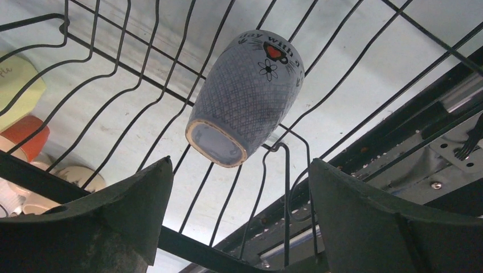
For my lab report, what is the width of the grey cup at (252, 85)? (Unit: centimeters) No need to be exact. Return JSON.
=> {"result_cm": 6}
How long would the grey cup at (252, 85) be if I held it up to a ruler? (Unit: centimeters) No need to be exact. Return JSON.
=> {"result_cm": 10}
